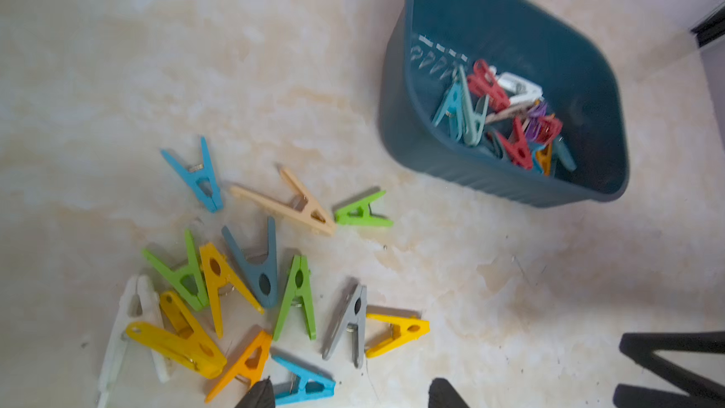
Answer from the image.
To close up the space between the gripper and the red peg at (481, 82), which way should the gripper move sideways? Right.
Tell me: is the red peg at (481, 82) closer to or farther from the camera than the green peg at (298, 287)? Farther.
Relative to the green peg at (298, 287), is the gripper positioned on the left or the right in this image? Right.
Is the blue clothespin at (198, 176) placed to the left of the hand? Yes.
Does the distance from the fingertips to the grey clothespin at (353, 317), in a straight line, come to more than 6 inches? No.
Looking at the red peg at (481, 82), would the blue clothespin at (198, 176) have to come closer to the camera or go farther from it to end up there? Farther.
For reaching the red peg at (481, 82), does the green peg at (298, 287) go up or down in the picture? Up.
Down or up in the picture: which way must the blue clothespin at (198, 176) go to end up at the grey clothespin at (353, 317)? Down.
